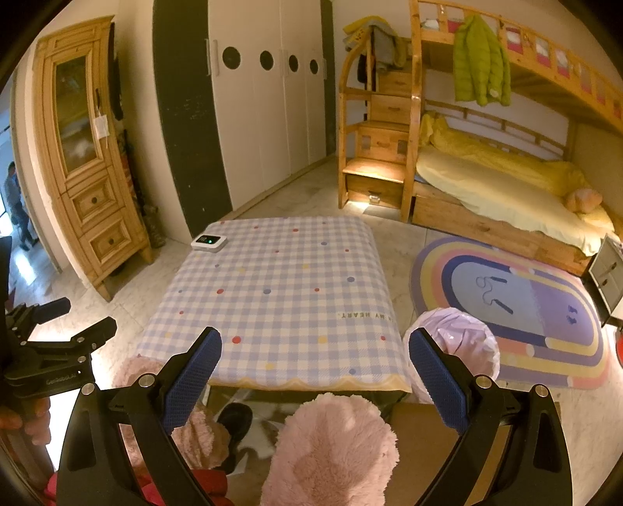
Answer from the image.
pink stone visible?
Nope.

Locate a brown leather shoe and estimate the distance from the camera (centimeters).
I'd need a view that shows the brown leather shoe, and this one doesn't.

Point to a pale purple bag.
x=456, y=343

